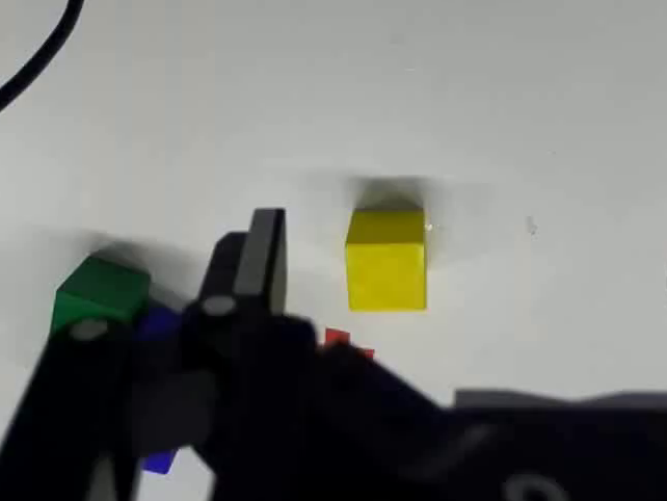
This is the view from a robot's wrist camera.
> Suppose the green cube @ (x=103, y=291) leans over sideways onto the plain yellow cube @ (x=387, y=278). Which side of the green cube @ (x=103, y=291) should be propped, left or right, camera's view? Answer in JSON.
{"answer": "right"}
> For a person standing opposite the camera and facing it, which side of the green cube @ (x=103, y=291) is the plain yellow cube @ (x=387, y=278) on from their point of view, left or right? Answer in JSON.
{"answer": "left"}
